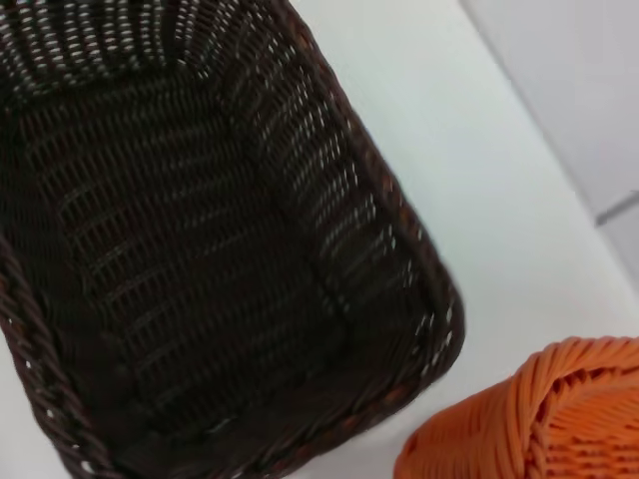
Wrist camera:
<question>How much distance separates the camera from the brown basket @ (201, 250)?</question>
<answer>about 15.1 inches</answer>
